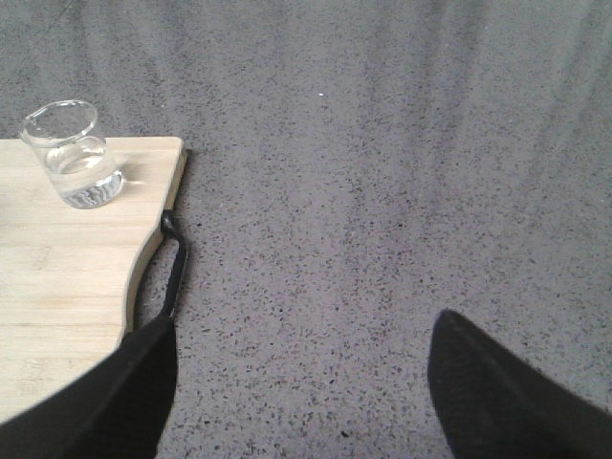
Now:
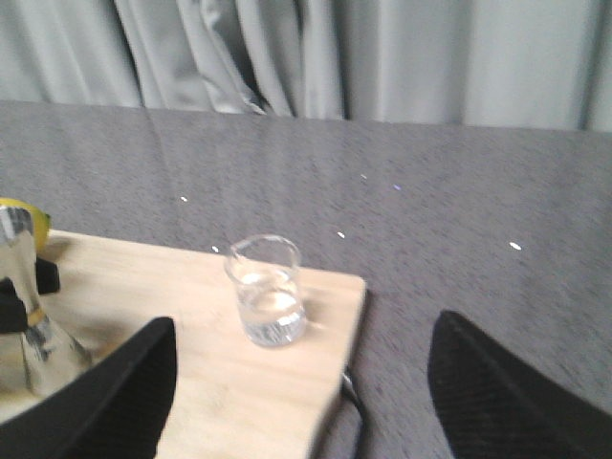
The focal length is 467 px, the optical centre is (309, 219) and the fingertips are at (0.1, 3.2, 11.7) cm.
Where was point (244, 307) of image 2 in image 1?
[54, 174]
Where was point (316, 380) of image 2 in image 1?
[135, 224]
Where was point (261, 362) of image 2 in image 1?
[81, 221]
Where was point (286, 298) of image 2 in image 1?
[97, 160]
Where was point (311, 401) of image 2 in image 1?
[131, 240]
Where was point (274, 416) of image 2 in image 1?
[97, 258]
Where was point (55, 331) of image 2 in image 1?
out of view
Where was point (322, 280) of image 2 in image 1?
[140, 145]
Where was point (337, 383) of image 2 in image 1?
[155, 223]
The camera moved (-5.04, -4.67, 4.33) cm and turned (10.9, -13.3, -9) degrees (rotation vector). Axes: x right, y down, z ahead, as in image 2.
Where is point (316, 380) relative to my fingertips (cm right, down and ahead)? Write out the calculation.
In image 1: (135, 224)
Lens distortion: small
Corrected for the turn = (135, 224) rotated by (-10.9, 13.3, 9) degrees = (243, 293)
Disparity in y = 293 - 380 = -87 px
Pixels from centre = 293 - 219 = 74 px
Depth = (focal length * move down - pixels from centre * move ahead) / disparity = (467 * (-4.67) - 74 * 4.33) / (-87) = (-2180.89 - 320.42) / (-87) = -2501.31 / (-87) = 28.8 cm
Right of the camera = (x - centre x) * depth / focal length = (316 - 309) * 28.8 / 467 = 0.4 cm
Down from the camera = (y - centre y) * depth / focal length = (380 - 219) * 28.8 / 467 = 9.9 cm
Offset = (right, down, depth) - fingertips = (0.4, 9.9, 28.8) - (0.1, 3.2, 11.7) = (0.3, 6.7, 17.1) cm
Between the fingers? no
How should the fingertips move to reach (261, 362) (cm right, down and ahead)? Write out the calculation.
In image 1: (81, 221)
Lens distortion: small
Corrected for the turn = (81, 221) rotated by (-10.9, 13.3, 9) degrees = (197, 282)
Disparity in y = 282 - 362 = -80 px
Pixels from centre = 282 - 219 = 63 px
Depth = (focal length * move down - pixels from centre * move ahead) / disparity = (467 * (-4.67) - 63 * 4.33) / (-80) = (-2180.89 - 272.79) / (-80) = -2453.68 / (-80) = 30.7 cm
Right of the camera = (x - centre x) * depth / focal length = (261 - 309) * 30.7 / 467 = -3.2 cm
Down from the camera = (y - centre y) * depth / focal length = (362 - 219) * 30.7 / 467 = 9.4 cm
Offset = (right, down, depth) - fingertips = (-3.2, 9.4, 30.7) - (0.1, 3.2, 11.7) = (-3.3, 6.2, 19.0) cm
Between the fingers? no
